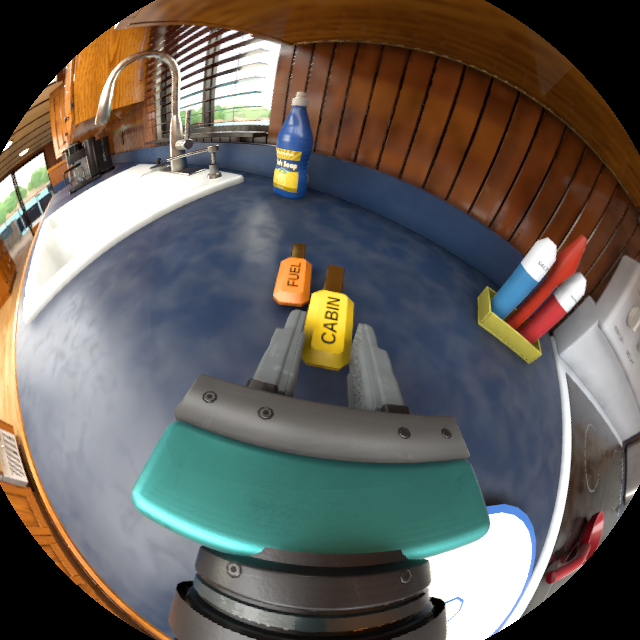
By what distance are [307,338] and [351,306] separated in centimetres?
5.0

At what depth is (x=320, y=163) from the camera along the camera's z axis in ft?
1.269

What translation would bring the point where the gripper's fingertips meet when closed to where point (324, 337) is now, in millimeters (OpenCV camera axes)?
(-3, 2, -6)

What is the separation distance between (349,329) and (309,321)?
0.099 feet

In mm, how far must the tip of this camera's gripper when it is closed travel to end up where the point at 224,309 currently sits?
116

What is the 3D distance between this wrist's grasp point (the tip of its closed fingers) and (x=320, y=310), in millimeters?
20

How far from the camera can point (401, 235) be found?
0.366m

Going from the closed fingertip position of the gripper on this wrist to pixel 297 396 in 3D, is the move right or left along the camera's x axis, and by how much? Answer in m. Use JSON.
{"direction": "left", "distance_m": 0.024}

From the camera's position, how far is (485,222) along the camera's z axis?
0.307m

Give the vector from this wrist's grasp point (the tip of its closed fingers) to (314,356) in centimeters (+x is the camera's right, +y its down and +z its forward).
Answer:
(-1.0, 1.4, -1.2)

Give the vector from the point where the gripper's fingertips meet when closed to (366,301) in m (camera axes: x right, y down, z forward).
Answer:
(0.046, -0.031, 0.088)

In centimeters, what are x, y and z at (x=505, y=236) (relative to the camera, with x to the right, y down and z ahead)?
(36.8, -16.5, 29.6)

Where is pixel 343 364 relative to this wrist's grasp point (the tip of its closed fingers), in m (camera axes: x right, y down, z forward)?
(0.010, 0.020, -0.009)

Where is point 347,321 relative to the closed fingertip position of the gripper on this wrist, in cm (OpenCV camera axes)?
(1.4, -0.9, 0.8)

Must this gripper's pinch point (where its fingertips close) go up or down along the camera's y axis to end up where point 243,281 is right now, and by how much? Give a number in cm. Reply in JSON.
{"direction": "up", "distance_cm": 5.3}

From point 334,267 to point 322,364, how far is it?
11.5 centimetres

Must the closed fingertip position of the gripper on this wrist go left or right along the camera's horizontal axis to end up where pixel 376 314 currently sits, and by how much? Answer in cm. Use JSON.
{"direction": "right", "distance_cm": 5.6}

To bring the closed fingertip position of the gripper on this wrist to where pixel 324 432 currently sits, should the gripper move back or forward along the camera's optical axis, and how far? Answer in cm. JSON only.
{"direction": "back", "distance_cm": 9.8}

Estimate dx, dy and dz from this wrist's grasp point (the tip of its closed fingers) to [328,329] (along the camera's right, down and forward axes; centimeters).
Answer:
(0.0, -0.3, -0.1)

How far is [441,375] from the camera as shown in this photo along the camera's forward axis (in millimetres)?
196
